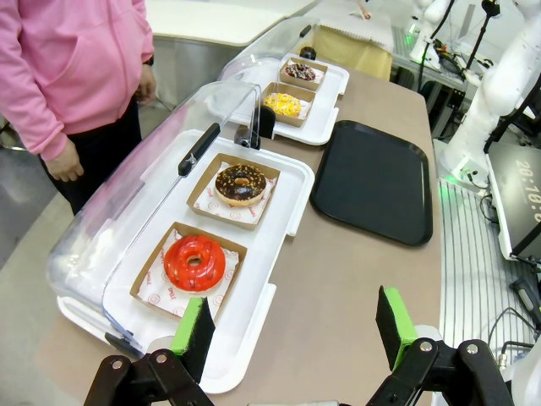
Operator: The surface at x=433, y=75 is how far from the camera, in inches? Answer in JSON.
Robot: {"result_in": 62.4}
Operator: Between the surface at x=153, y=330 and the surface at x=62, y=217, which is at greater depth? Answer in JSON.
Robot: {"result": "surface at x=62, y=217"}
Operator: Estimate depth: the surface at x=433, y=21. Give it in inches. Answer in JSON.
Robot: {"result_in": 54.8}
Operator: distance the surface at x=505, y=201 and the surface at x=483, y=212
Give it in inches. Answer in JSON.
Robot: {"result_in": 3.6}
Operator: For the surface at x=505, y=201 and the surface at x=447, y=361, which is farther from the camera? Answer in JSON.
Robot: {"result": "surface at x=505, y=201"}
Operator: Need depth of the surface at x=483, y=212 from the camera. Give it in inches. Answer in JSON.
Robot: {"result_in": 32.8}
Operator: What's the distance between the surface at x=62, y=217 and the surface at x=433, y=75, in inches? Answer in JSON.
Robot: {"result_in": 93.8}
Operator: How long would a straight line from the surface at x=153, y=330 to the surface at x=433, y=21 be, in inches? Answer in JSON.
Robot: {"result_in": 77.7}
